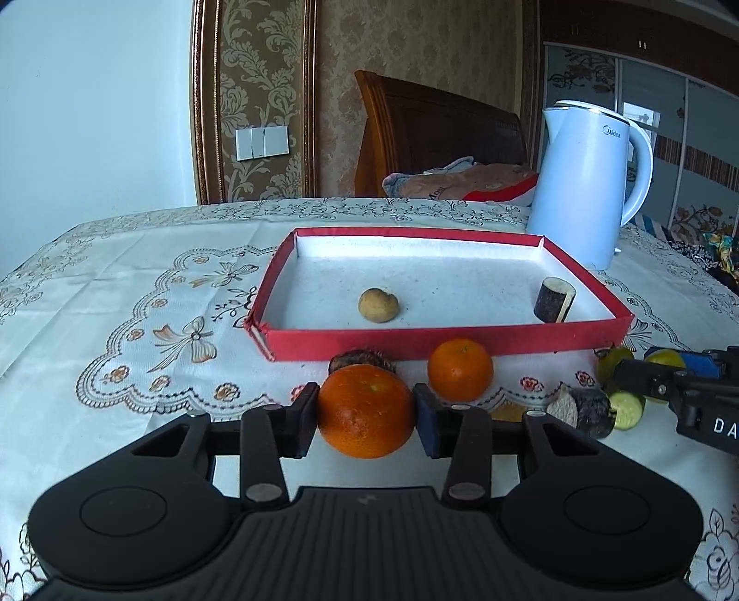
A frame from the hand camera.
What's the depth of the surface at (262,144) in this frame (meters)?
0.883 meters
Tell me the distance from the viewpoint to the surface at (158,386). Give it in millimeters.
208 millimeters
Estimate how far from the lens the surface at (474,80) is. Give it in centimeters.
167.4 centimeters
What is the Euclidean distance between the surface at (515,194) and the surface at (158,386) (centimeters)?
149.6 centimeters
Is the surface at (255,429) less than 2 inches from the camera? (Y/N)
N
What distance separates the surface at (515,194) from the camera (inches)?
53.2 inches
